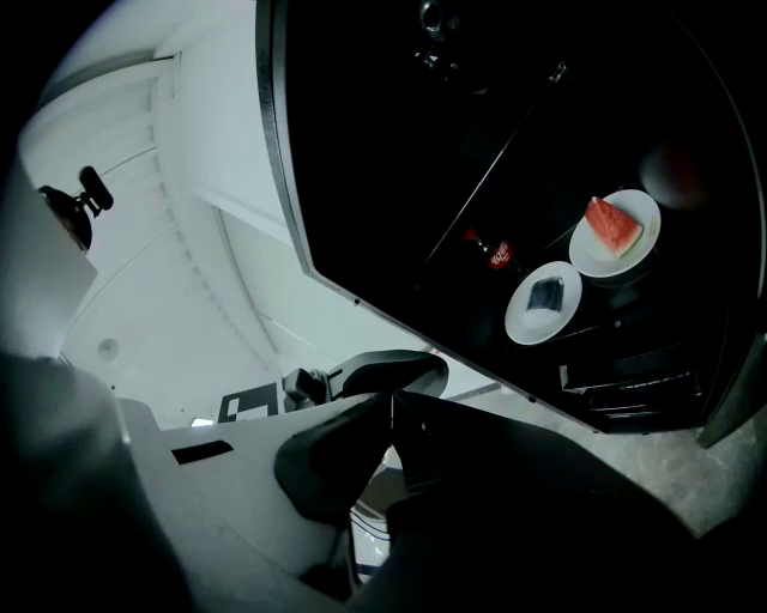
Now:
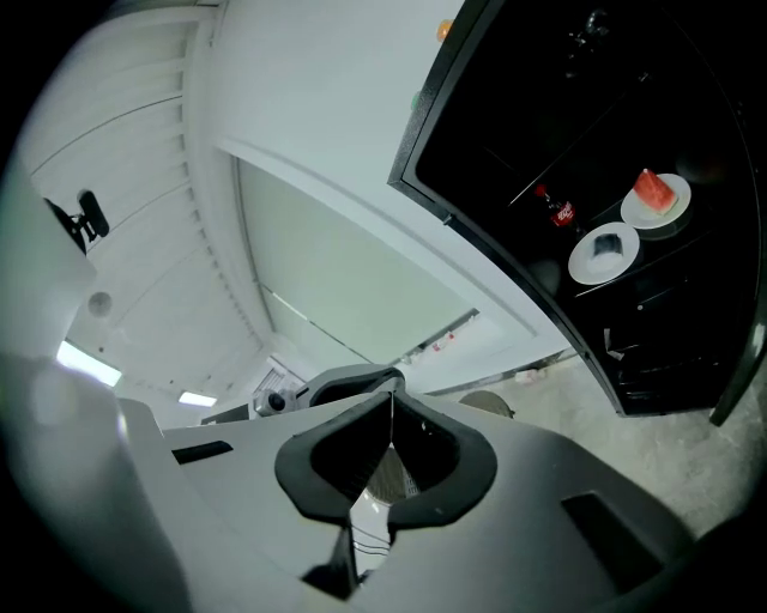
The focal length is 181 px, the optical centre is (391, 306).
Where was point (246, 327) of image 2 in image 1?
[249, 351]
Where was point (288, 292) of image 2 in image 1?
[285, 318]
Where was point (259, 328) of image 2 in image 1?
[262, 351]
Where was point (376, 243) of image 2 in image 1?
hidden
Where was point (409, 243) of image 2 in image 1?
hidden
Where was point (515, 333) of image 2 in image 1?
hidden
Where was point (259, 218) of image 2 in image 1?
[245, 254]
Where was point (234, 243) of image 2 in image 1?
[227, 277]
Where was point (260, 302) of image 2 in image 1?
[260, 327]
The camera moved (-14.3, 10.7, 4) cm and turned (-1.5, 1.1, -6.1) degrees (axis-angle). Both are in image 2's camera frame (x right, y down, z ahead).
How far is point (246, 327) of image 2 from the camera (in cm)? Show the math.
In image 1: (249, 351)
Lens distortion: too large to triangulate
Estimated depth ≈ 272.2 cm
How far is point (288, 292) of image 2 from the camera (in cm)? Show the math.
In image 1: (285, 318)
Lens distortion: too large to triangulate
Estimated depth ≈ 181.7 cm
